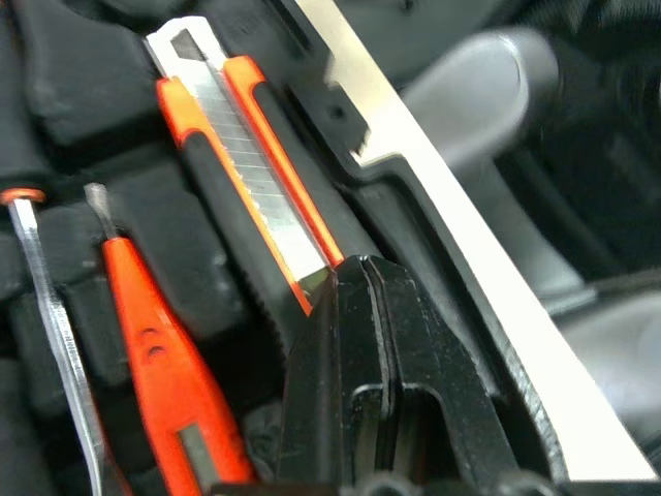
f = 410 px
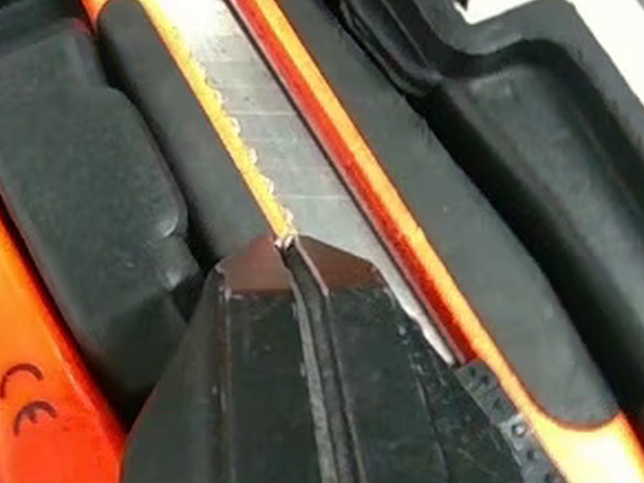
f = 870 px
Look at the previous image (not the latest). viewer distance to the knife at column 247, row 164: 112 mm
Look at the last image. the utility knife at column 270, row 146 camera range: 115 mm
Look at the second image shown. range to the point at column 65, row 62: 111 mm
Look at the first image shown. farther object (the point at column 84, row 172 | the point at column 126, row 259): the point at column 84, row 172
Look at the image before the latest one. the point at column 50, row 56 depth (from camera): 120 mm
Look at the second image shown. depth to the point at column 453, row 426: 71 mm
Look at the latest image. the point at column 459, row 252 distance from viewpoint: 109 mm
